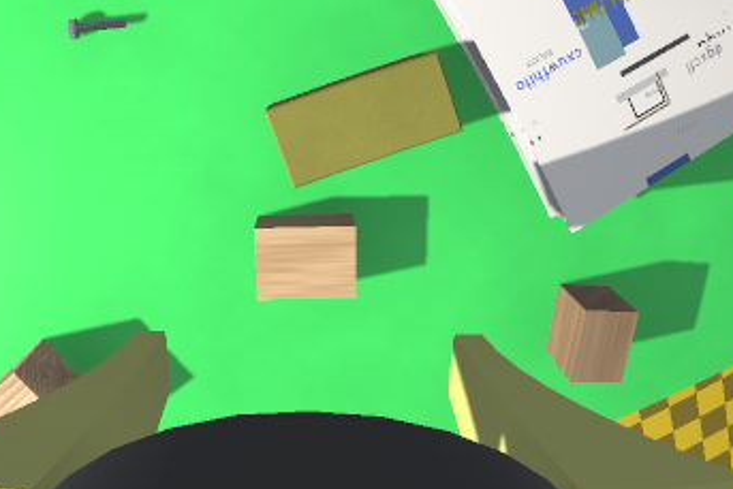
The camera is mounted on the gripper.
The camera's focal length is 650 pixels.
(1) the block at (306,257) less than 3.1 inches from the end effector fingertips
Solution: Yes.
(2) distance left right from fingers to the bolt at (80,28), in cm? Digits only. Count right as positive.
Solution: -7.8
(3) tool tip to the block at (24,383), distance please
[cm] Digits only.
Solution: 11.8
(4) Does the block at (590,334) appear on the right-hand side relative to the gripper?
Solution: Yes.
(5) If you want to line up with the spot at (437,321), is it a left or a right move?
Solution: right
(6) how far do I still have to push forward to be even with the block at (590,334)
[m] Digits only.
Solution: 0.052
